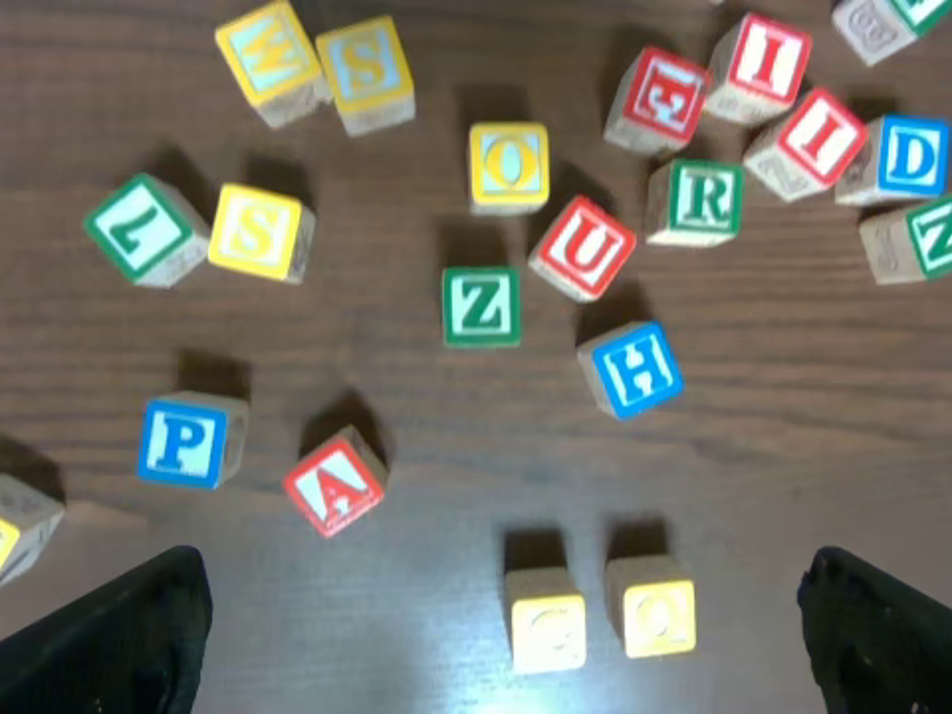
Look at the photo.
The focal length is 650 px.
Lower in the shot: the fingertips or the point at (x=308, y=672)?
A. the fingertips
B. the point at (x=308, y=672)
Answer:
B
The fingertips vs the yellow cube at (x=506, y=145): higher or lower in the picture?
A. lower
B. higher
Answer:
A
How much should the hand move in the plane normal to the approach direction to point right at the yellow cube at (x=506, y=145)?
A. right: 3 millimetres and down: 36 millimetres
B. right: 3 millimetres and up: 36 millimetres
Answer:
B
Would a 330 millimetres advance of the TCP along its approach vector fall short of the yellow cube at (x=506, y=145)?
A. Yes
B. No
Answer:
B
